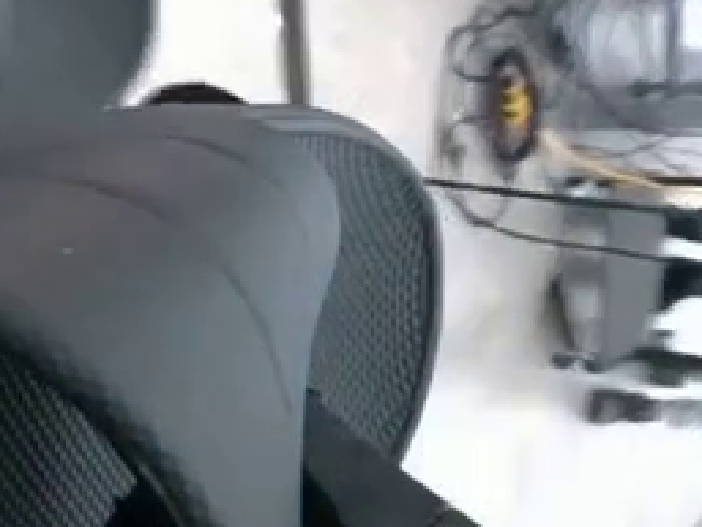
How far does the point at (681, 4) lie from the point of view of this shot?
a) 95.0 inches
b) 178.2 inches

a) 95.0 inches

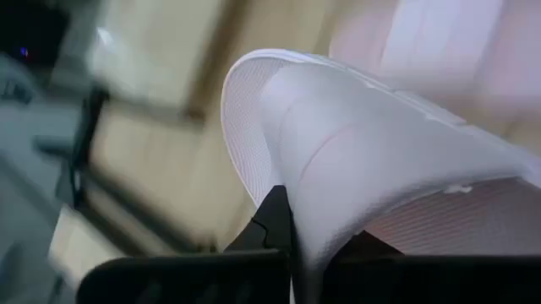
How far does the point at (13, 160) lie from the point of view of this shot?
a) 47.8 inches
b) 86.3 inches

b) 86.3 inches

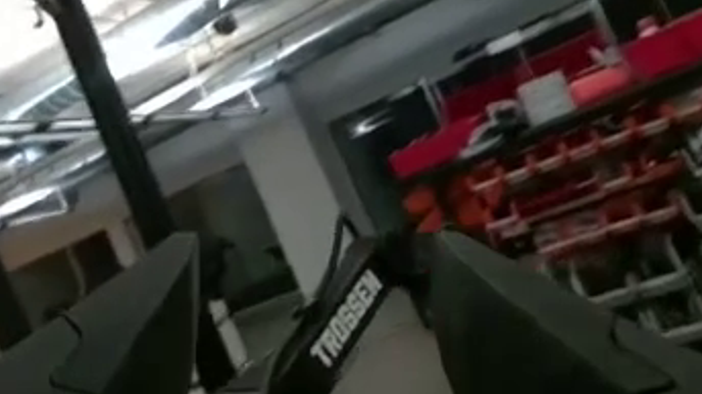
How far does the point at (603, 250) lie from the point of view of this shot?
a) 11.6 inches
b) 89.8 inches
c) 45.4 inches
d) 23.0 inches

b) 89.8 inches

